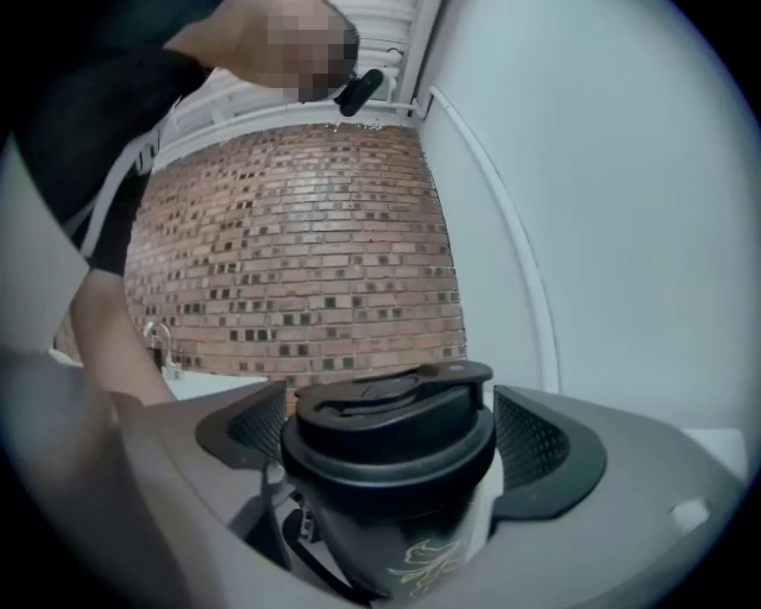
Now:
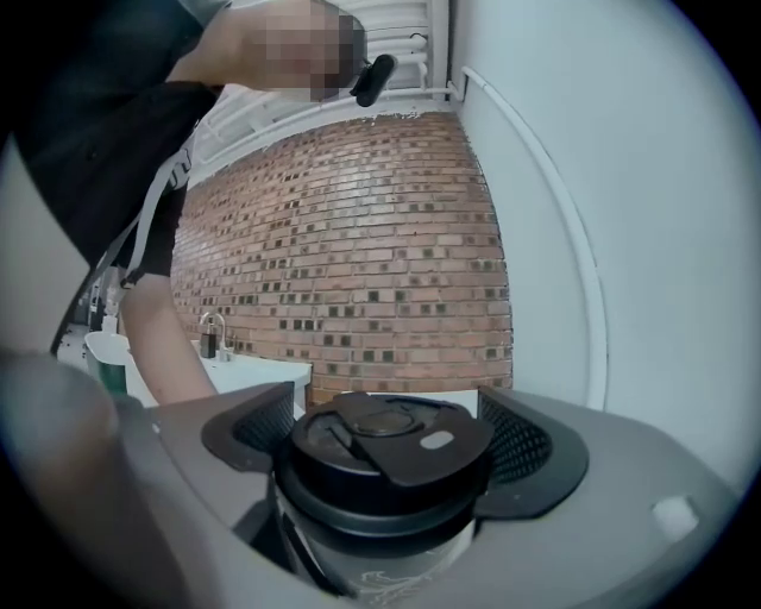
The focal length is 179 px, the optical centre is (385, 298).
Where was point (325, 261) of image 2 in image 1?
[278, 265]
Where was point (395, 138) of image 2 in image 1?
[355, 147]
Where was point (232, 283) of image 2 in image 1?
[177, 290]
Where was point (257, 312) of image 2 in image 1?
[205, 322]
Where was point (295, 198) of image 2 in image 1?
[249, 198]
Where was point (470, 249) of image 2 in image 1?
[422, 256]
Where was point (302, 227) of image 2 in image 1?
[254, 229]
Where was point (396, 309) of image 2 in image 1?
[354, 315]
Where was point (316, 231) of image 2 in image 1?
[270, 234]
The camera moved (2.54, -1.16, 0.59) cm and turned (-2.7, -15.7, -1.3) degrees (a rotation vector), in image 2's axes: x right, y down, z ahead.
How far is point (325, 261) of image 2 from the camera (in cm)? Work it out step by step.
In image 1: (278, 265)
Lens distortion: too large to triangulate
Depth ≈ 77.7 cm
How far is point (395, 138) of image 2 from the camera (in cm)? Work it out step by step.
In image 1: (355, 147)
Lens distortion: too large to triangulate
Depth ≈ 87.3 cm
